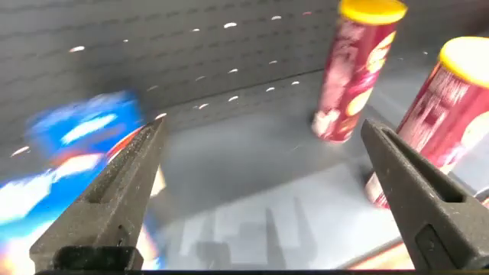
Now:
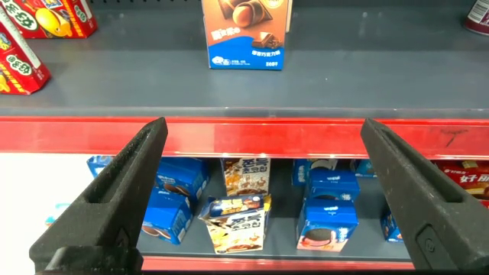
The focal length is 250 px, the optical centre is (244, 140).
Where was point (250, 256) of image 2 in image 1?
out of view
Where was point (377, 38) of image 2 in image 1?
[244, 175]
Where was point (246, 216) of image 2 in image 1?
out of view
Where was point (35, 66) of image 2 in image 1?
out of view
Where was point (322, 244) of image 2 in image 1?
out of view
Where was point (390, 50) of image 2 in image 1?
[257, 193]
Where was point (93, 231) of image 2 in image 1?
on the gripper
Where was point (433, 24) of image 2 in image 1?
[288, 136]
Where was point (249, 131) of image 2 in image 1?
out of view
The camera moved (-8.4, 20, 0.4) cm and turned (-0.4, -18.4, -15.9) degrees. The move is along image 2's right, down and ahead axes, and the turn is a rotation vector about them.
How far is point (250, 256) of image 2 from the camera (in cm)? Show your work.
Match in image 1: out of view, so can't triangulate
Estimated depth ≈ 50.9 cm
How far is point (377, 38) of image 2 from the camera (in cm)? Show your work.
Match in image 1: (244, 175)
Lens distortion: small
Corrected for the turn = (244, 175) rotated by (0.4, 18.4, 15.9) degrees = (316, 185)
Disparity in y = 185 − 38 = 147 px
Pixels from centre = 185 − 140 = 45 px
Depth = (focal length × move down − pixels from centre × move ahead) ÷ disparity = (250 × 20 − 45 × 0.4) ÷ 147 = (5000 − 18) ÷ 147 = 4982 ÷ 147 = 33.9 cm
